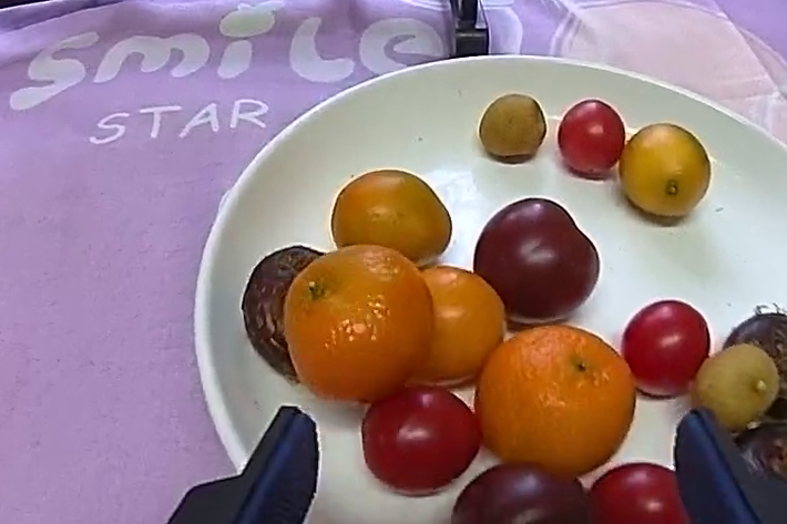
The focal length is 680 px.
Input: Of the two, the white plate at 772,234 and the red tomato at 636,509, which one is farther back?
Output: white plate
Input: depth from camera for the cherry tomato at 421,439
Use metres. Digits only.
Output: 0.174
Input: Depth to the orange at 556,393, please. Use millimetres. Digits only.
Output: 177
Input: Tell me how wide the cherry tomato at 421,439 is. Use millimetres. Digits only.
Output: 32
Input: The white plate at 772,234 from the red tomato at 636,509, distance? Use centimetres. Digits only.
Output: 15.6
